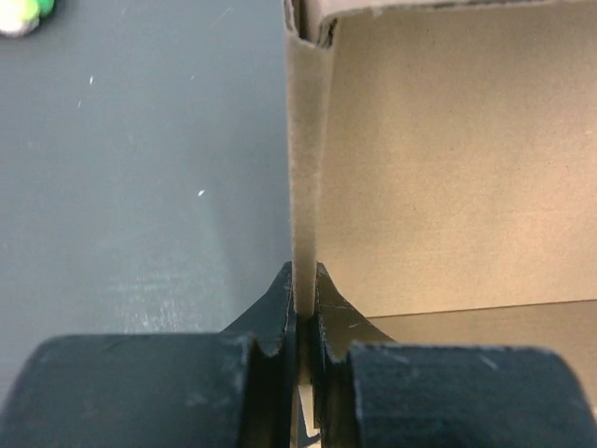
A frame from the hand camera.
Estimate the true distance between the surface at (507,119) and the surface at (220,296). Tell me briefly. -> The real-world distance between the surface at (507,119) and the surface at (220,296) is approximately 183 millimeters.
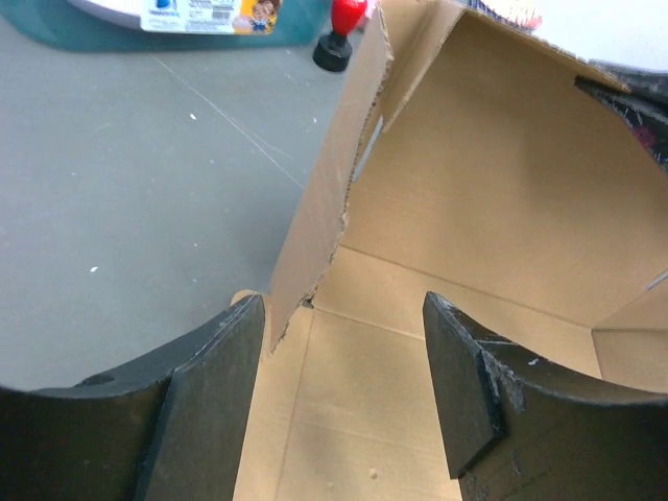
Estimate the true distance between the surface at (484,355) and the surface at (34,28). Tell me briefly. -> The real-world distance between the surface at (484,355) and the surface at (34,28) is approximately 405 millimeters.
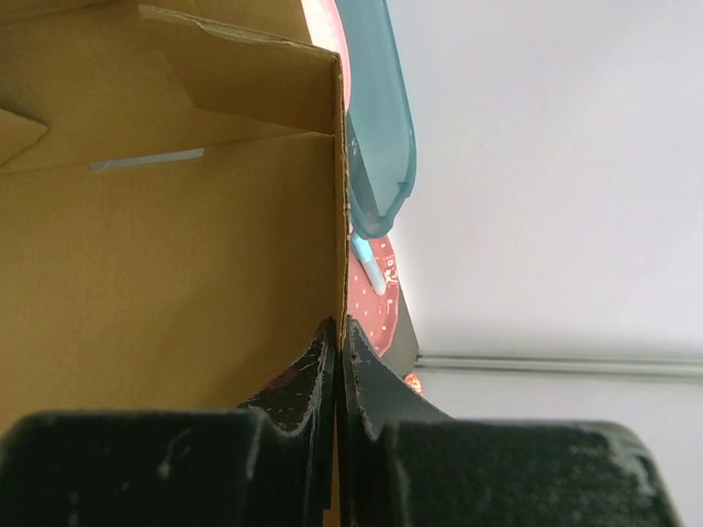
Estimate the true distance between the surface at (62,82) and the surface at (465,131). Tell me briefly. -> The real-world distance between the surface at (62,82) and the surface at (465,131) is approximately 500 millimeters.
